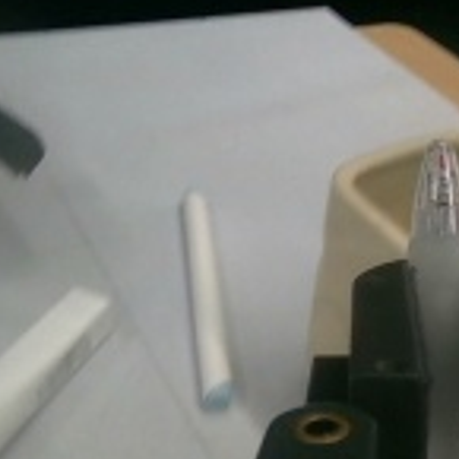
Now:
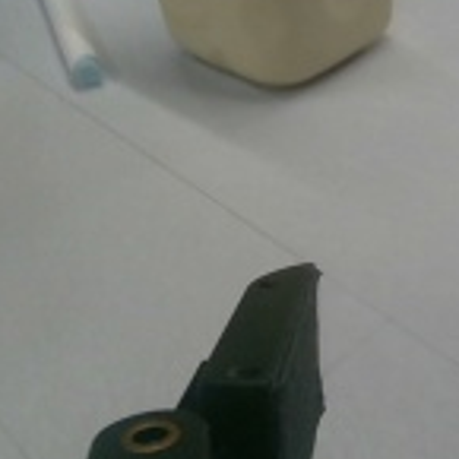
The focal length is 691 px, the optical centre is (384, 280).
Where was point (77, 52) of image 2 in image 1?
[214, 376]
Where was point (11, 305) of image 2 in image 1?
out of view
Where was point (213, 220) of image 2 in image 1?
out of view
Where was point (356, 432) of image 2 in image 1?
out of view
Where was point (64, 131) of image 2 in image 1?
out of view
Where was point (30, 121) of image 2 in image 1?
[150, 448]
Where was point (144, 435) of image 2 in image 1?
on the gripper
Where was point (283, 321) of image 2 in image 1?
on the gripper
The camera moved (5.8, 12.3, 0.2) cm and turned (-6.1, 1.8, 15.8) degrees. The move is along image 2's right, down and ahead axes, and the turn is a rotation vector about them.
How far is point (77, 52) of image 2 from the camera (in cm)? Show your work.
In image 1: (214, 376)
Lens distortion: small
Corrected for the turn = (214, 376) rotated by (6.1, -1.8, -15.8) degrees = (216, 348)
Disparity in y = 348 - 52 = 296 px
Pixels from centre = 348 - 280 = 68 px
Depth = (focal length × move down - pixels from centre × move ahead) / disparity = (691 × 12.3 - 68 × 0.2) / 296 = (8499.3 - 13.6) / 296 = 8485.7 / 296 = 28.7 cm
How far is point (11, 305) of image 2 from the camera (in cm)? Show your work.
In image 1: out of view, so can't triangulate
Estimated depth ≈ 20.2 cm
